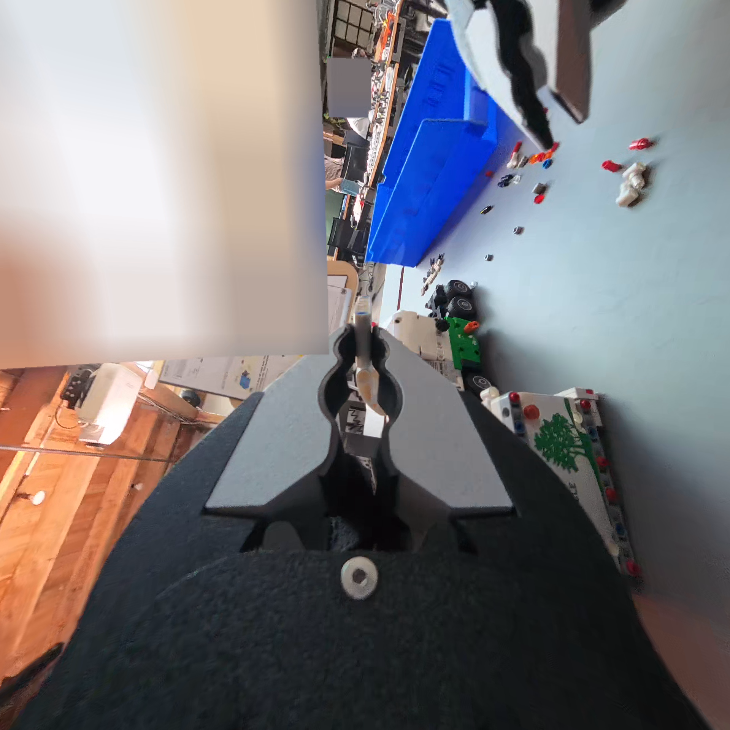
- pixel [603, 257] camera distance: 20.3 cm.
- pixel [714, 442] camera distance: 13.1 cm.
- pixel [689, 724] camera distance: 3.9 cm.
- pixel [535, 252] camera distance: 27.2 cm.
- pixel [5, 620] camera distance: 321.6 cm.
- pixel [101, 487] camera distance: 460.0 cm.
